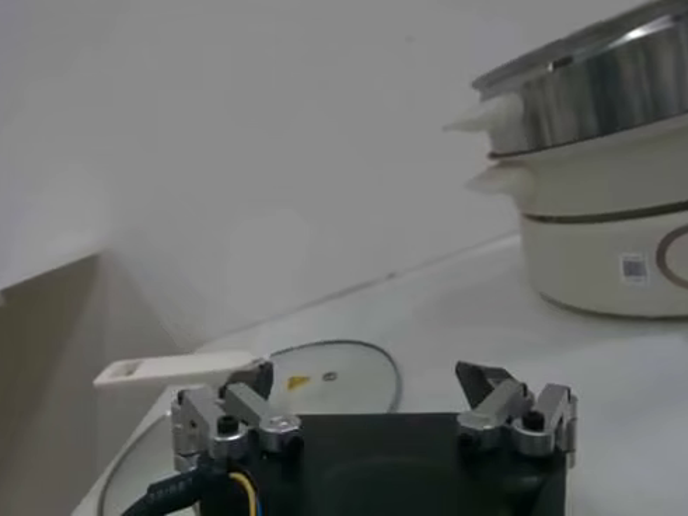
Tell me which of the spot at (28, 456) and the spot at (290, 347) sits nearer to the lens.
The spot at (290, 347)
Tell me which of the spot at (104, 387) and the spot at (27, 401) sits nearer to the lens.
The spot at (104, 387)
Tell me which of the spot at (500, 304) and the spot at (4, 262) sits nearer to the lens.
The spot at (500, 304)
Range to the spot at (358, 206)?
70.5 centimeters
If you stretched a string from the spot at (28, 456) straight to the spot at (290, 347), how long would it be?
58.3 centimeters
